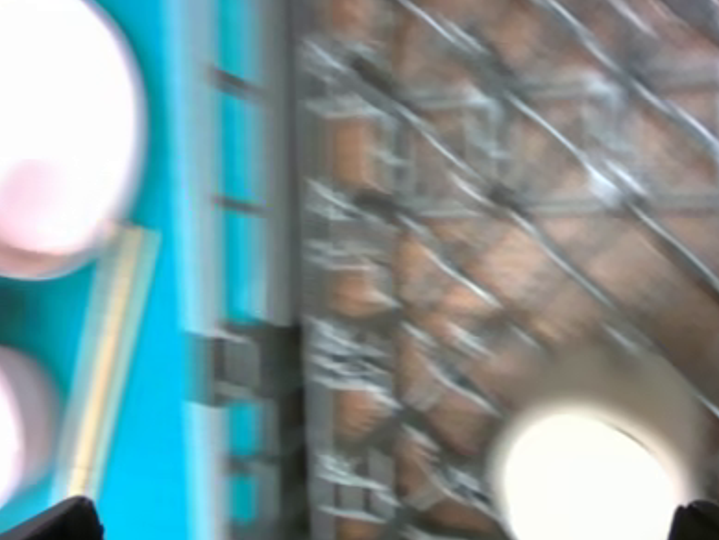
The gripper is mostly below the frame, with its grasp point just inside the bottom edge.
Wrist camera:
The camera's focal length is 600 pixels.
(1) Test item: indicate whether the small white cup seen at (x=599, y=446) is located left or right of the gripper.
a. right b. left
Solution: a
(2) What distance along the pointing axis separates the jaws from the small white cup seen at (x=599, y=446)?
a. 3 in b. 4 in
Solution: a
